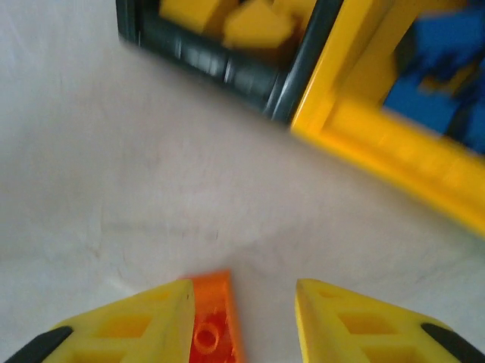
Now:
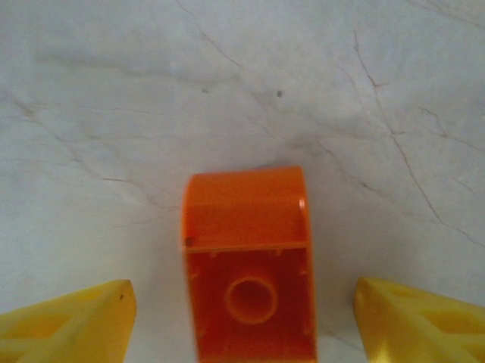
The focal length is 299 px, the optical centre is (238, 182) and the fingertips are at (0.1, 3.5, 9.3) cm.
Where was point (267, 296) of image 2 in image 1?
[212, 336]
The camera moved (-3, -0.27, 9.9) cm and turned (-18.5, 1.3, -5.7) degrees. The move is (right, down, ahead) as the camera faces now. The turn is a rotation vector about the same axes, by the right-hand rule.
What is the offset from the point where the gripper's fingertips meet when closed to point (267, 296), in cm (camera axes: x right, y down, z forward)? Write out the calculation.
Match in image 1: (212, 336)
Lens distortion: small
Without the rotation = (212, 336) rotated by (18.5, -1.3, 5.7) degrees = (199, 225)
Parallax in y = 225 - 296 = -71 px
Pixels from centre = 225 - 182 = 43 px
Depth = (focal length × move down - pixels from centre × move ahead) / parallax = (299 × (-0.27) - 43 × 9.9) / (-71) = (-80.73 - 425.7) / (-71) = -506.43 / (-71) = 7.1 cm
Right of the camera = (x - centre x) × depth / focal length = (267 - 238) × 7.1 / 299 = 0.7 cm
Down from the camera = (y - centre y) × depth / focal length = (296 - 182) × 7.1 / 299 = 2.7 cm
From the fingertips = (right, down, depth) - fingertips = (0.7, 2.7, 7.1) - (0.1, 3.5, 9.3) = (0.6, -0.8, -2.2) cm
If I closed now, would that point be between the fingertips? maybe
